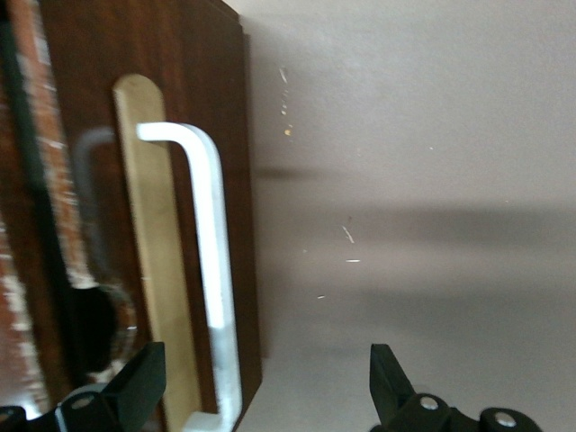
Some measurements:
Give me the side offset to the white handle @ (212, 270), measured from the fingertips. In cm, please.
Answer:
Left 2.6 cm.
